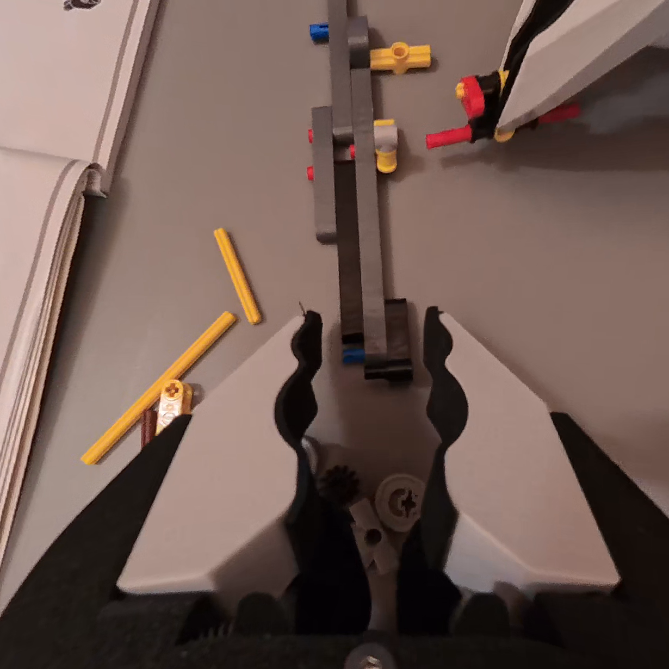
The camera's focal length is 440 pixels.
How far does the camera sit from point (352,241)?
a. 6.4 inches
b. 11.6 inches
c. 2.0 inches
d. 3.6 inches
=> a
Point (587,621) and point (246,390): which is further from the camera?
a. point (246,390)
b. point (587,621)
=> a
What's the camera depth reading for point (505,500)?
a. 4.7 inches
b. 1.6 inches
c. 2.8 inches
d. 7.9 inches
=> c
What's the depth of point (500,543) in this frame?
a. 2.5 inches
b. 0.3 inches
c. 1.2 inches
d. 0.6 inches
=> a
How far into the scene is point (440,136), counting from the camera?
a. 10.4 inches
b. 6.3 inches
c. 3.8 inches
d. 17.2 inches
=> b
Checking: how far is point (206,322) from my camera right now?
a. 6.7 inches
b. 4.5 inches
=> a
